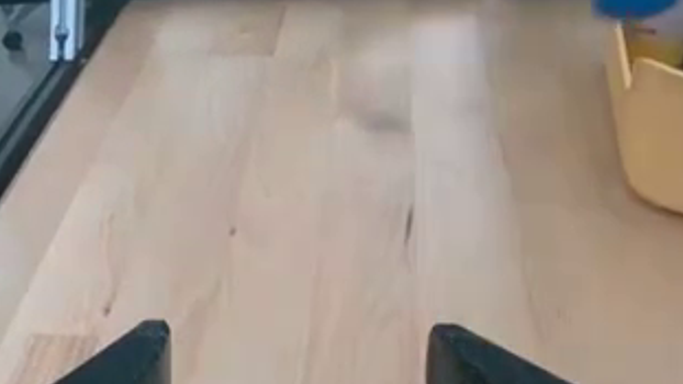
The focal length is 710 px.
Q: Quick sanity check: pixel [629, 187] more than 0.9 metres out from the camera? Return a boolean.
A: false
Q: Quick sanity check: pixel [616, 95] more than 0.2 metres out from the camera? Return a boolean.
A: true
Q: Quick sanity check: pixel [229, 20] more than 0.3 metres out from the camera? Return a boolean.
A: true
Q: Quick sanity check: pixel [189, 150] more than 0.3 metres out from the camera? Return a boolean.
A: true
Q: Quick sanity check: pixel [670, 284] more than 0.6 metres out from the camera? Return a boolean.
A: false
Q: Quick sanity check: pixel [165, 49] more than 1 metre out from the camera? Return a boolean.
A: false
